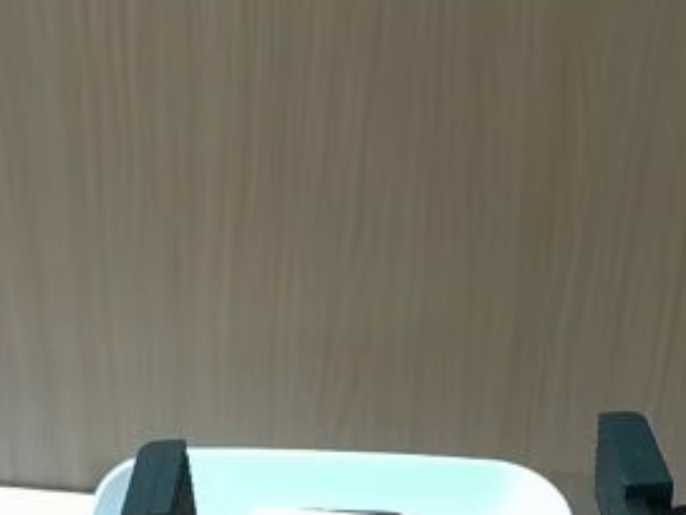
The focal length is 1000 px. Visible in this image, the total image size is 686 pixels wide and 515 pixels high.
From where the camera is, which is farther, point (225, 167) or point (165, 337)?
point (165, 337)

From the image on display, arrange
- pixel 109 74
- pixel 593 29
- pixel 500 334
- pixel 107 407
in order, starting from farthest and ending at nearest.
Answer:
pixel 107 407 → pixel 500 334 → pixel 109 74 → pixel 593 29

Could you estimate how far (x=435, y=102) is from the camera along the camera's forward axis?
45.0 cm

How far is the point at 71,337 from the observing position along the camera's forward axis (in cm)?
53.2

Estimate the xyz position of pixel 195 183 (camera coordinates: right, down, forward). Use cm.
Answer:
(-7.1, -3.6, 48.1)

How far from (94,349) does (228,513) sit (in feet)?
0.433

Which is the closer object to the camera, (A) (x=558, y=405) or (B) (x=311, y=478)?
(B) (x=311, y=478)

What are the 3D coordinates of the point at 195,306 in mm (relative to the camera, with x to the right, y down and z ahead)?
(-75, 24, 517)

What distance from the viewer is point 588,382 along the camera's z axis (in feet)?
1.709

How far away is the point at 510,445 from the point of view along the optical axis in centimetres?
54.5

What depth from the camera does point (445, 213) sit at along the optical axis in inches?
18.84

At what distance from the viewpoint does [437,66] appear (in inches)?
17.40

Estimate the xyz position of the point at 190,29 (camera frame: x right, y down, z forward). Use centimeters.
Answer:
(-6.9, -10.3, 44.3)

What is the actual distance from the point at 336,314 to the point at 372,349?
0.027 metres

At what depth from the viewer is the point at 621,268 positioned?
1.592ft

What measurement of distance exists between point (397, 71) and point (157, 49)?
110 mm

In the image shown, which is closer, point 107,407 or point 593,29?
point 593,29

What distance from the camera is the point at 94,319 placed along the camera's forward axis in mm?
526

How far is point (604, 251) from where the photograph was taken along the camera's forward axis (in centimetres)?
48.1

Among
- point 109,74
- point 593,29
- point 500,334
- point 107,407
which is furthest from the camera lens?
point 107,407

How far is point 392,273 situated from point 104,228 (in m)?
0.144

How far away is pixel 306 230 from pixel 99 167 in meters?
0.104

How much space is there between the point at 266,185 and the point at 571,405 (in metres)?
0.199
